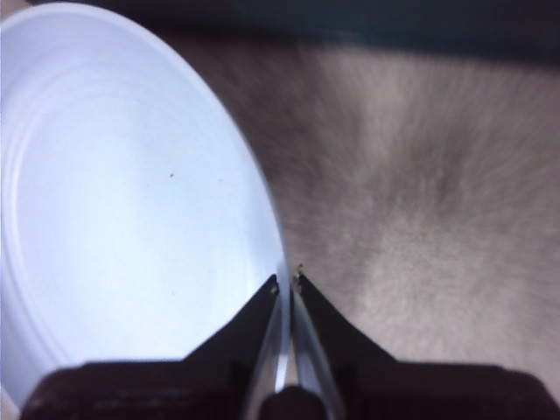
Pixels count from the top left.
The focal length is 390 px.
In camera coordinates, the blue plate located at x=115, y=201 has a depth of 16.8 cm.
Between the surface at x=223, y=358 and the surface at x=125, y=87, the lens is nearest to the surface at x=223, y=358.
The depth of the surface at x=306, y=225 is 17.1 cm.
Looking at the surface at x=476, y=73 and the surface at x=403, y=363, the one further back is the surface at x=476, y=73.
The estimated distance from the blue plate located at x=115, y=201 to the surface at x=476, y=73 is 15.0 cm.
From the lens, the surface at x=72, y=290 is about 18.7 cm away.
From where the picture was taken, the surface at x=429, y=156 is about 15.2 cm away.
